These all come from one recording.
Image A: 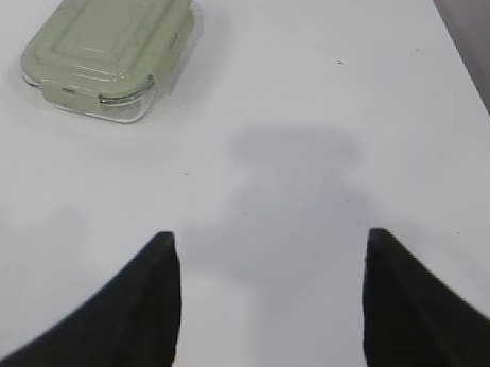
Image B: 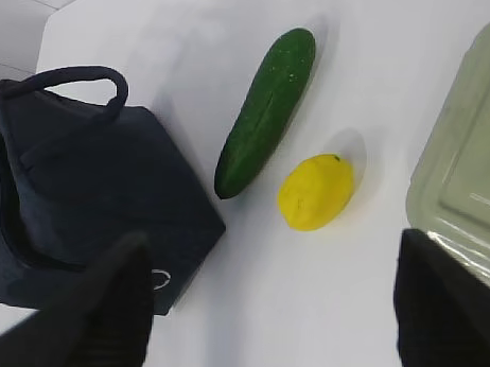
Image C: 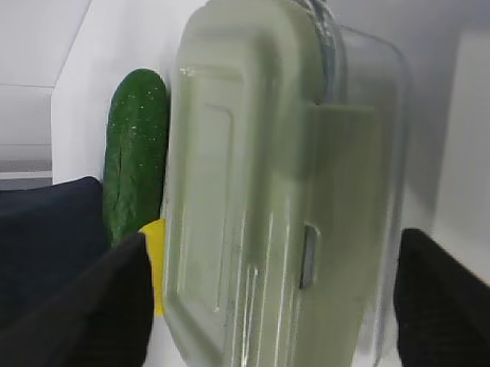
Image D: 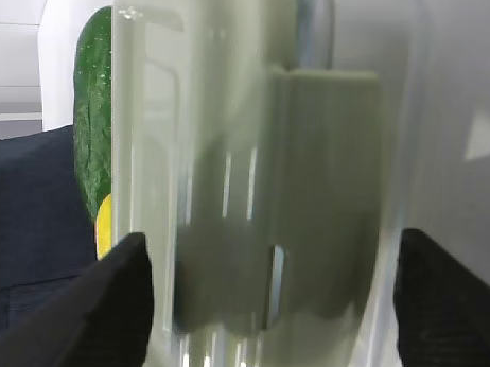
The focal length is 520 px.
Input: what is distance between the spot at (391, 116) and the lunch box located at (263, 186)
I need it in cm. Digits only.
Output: 6.0
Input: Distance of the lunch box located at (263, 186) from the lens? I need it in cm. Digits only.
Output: 9.6
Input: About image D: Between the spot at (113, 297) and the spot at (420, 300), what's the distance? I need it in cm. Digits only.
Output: 5.7
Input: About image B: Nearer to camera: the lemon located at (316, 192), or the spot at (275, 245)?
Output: lemon located at (316, 192)
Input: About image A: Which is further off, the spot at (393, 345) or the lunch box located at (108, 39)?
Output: lunch box located at (108, 39)
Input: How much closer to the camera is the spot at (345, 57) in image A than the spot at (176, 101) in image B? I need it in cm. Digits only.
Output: 14.7
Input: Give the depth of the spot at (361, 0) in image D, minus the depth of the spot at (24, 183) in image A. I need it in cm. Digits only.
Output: -25.1
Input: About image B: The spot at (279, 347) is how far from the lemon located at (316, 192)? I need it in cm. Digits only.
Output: 14.2
